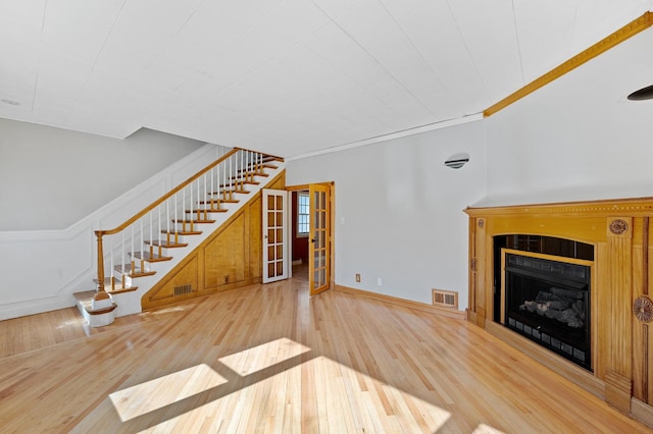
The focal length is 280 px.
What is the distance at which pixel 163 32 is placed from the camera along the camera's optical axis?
5.80 feet

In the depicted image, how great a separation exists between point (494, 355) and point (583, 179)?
164 cm

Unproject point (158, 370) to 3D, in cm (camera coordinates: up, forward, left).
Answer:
(-125, 225, 136)

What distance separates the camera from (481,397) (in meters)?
1.92

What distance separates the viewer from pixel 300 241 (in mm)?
7535

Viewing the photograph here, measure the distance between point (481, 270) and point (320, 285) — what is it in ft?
8.03

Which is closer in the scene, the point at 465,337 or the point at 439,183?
the point at 465,337

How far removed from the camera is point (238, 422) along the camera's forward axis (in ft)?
5.53

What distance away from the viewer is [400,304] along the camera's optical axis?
388 cm

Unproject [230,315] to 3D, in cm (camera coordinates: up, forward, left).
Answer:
(-125, 352, 122)

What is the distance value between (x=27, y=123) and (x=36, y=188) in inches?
32.9

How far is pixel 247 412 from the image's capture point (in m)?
1.78

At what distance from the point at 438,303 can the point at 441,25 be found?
300 centimetres

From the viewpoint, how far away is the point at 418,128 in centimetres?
366

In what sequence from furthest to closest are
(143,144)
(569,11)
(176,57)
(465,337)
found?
(143,144) → (465,337) → (176,57) → (569,11)

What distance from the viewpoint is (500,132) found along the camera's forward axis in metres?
2.96

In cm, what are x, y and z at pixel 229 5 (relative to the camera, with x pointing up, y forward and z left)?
(119, 156, 55)

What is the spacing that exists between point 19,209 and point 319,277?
162 inches

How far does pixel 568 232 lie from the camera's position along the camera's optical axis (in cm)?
213

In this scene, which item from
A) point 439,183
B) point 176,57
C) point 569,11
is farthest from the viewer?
point 439,183

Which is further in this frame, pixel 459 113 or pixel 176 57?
pixel 459 113

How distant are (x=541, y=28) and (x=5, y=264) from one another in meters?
5.81

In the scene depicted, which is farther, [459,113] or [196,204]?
[196,204]
